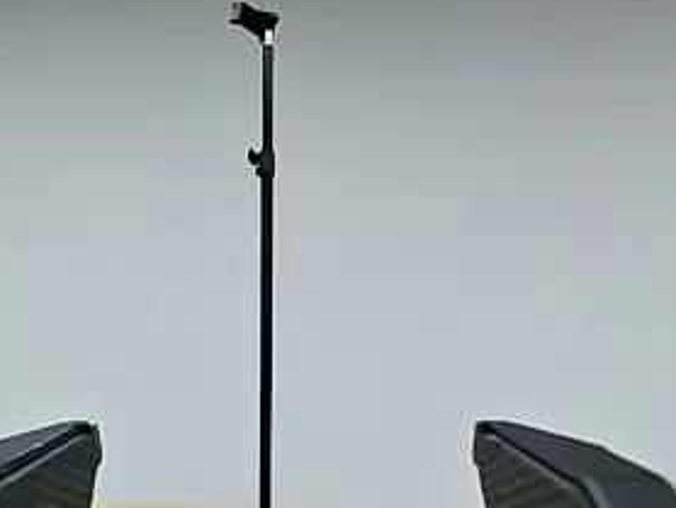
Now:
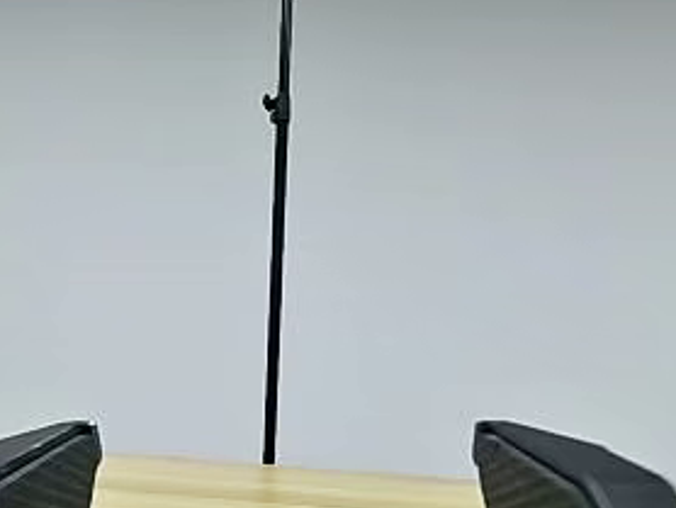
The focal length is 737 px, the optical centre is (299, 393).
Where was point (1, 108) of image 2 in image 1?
out of view
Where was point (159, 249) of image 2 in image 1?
[156, 294]
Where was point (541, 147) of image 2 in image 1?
[529, 183]
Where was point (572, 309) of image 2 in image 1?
[568, 341]
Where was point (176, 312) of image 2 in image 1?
[175, 356]
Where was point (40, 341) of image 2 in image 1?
[41, 389]
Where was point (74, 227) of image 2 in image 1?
[72, 276]
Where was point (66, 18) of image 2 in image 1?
[61, 75]
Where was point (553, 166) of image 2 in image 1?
[541, 201]
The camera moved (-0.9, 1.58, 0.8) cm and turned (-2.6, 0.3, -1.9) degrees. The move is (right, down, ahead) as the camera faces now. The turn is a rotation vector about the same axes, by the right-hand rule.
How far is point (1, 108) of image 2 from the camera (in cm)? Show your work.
In image 1: out of view, so can't triangulate
Depth by eye ≈ 187.6 cm
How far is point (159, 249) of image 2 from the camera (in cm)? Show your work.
In image 1: (156, 294)
Lens distortion: small
With the camera's turn undone = (156, 294) rotated by (2.6, -0.3, 1.9) degrees = (155, 255)
Shift in y = 255 − 249 = 6 px, too small to triangulate
Depth by eye ≈ 185.3 cm
